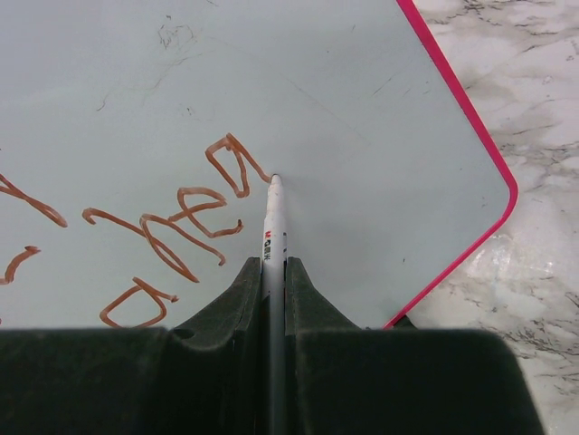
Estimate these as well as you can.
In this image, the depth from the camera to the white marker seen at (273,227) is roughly 5.9 inches.
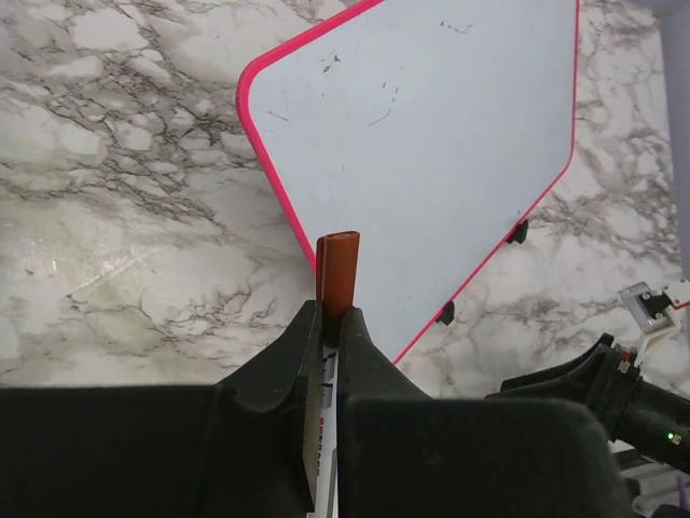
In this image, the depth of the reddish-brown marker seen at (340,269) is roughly 5.4 inches.
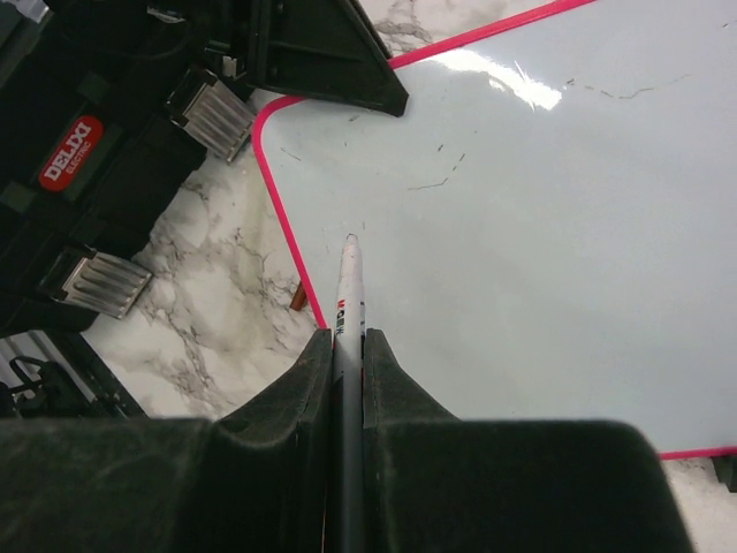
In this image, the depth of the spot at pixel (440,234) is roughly 11.2 inches.
